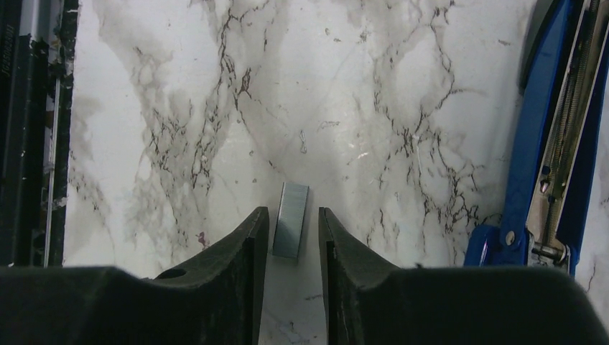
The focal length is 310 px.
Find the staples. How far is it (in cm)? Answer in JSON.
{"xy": [291, 231], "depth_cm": 14.9}
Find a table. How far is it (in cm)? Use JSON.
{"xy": [179, 108], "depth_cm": 17.0}
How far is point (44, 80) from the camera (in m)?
0.185
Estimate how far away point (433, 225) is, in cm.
14.9
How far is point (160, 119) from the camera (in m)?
0.170
